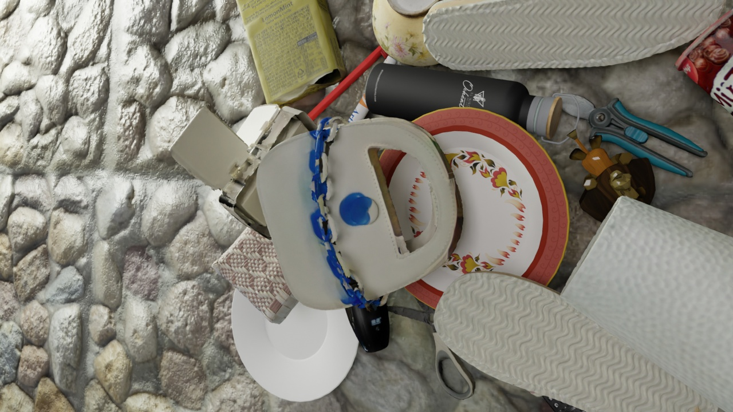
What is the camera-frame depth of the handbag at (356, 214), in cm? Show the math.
Edges: (260, 208), (460, 208)
Real size parallel to the image plane ≈ 20.6 cm
Size in the image = 460 - 260 = 200 px
Focal length ≈ 530 px
Distance = focal length · real size / size in the image = 530 · 20.6 / 200 = 54.6 cm
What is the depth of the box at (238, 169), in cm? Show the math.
Edges: (288, 106), (241, 222)
Real size parallel to the image plane ≈ 14.6 cm
Size in the image = √((288 - 241)² + (222 - 106)²) = 125 px
Distance = focal length · real size / size in the image = 530 · 14.6 / 125 = 61.9 cm
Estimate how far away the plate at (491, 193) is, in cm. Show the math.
Edges: (461, 108), (494, 272)
Real size parallel to the image plane ≈ 18.2 cm
Size in the image = √((494 - 461)² + (272 - 108)²) = 167 px
Distance = focal length · real size / size in the image = 530 · 18.2 / 167 = 57.8 cm
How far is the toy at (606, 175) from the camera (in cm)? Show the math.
Edges: (601, 135), (601, 221)
Real size parallel to the image plane ≈ 8.2 cm
Size in the image = 221 - 135 = 86 px
Distance = focal length · real size / size in the image = 530 · 8.2 / 86 = 50.5 cm
